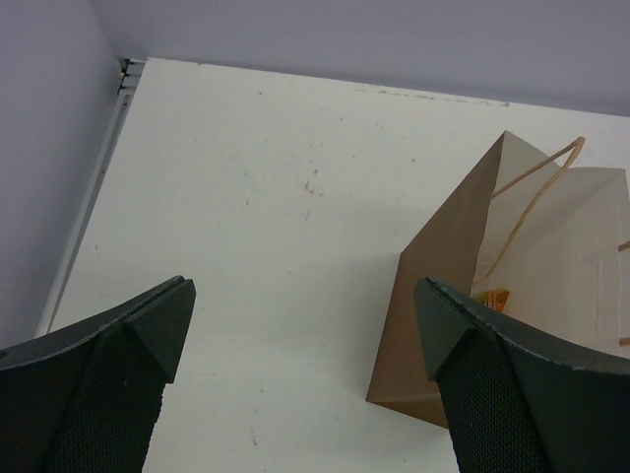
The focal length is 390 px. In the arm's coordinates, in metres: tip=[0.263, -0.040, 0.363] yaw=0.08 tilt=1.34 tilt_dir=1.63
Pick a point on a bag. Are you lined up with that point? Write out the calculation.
Bag: pixel (535, 227)
Going straight down, the gripper lands at: (283, 400)
Error right in the picture ~ 0.229 m
Error up in the picture ~ 0.134 m
Picture right, in the arm's axes = (cos(yaw), sin(yaw)) = (cos(0.08), sin(0.08)) = (0.997, 0.080)
Picture up, in the arm's axes = (-sin(yaw), cos(yaw)) = (-0.080, 0.997)
Move = error right * picture right + error up * picture up = 0.229 * (0.997, 0.080) + 0.134 * (-0.080, 0.997) = (0.218, 0.152) m
New position = tip + move = (0.263, -0.040) + (0.218, 0.152) = (0.481, 0.112) m
Length of the move = sqrt(0.218**2 + 0.152**2) = 0.266 m
Lined up (within 0.02 m)? 0.266 >= 0.02, so no
